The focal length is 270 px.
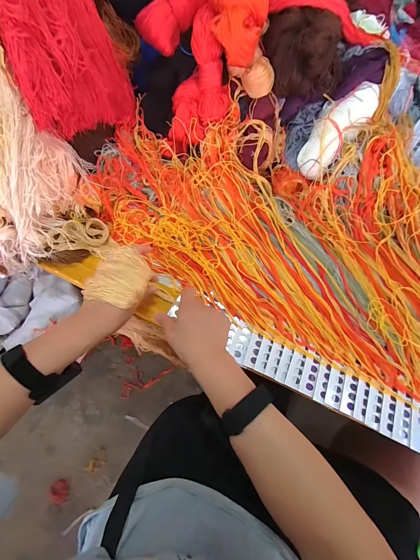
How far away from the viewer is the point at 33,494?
84.6cm

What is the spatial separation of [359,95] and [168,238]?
0.381 meters

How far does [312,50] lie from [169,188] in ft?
0.996

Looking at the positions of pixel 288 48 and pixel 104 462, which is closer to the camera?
pixel 288 48

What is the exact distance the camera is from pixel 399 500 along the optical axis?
0.444 metres

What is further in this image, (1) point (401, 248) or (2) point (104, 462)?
(2) point (104, 462)

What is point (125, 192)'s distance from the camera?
53.1 cm

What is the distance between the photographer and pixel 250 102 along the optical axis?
456 mm

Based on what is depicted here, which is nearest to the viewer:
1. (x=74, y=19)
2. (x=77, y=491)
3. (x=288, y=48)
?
(x=74, y=19)

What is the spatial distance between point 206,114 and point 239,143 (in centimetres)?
7.5

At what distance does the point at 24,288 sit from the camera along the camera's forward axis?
89.7cm

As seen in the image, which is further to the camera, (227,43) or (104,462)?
(104,462)

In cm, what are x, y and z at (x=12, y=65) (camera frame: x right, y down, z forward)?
(-26.2, -28.4, 35.7)

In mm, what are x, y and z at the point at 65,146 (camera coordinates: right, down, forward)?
(-242, -223, 449)

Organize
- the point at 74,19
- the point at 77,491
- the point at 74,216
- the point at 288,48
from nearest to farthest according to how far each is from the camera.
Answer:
the point at 74,19 → the point at 288,48 → the point at 74,216 → the point at 77,491

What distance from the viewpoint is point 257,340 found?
0.419m

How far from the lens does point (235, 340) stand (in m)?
0.423

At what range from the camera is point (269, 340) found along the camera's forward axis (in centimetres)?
41.8

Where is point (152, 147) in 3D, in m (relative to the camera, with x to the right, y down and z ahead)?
(-0.115, -0.264, 0.534)

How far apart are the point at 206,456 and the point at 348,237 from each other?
42.9cm

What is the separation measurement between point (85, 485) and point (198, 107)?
1100 millimetres

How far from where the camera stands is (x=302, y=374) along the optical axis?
15.57 inches

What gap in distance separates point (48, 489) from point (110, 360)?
41.8 centimetres
